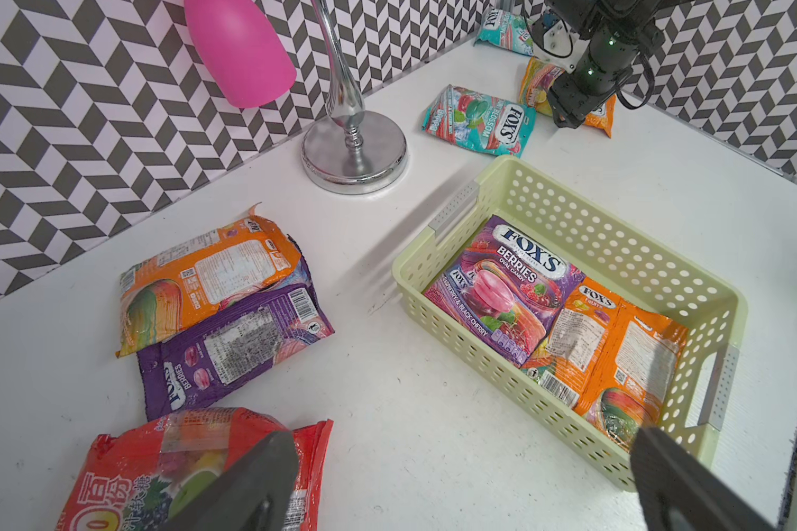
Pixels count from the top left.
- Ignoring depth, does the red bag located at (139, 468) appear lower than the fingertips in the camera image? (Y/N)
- Y
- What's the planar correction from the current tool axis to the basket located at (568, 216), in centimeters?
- 14.4 cm right; 8.0 cm down
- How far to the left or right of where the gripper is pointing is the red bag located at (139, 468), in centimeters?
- 22.1 cm left
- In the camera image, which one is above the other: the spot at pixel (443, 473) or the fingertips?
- the fingertips
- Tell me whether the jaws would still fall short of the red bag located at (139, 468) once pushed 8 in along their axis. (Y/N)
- N
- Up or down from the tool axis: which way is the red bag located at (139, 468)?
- down
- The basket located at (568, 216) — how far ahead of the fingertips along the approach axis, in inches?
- ~12.4 in
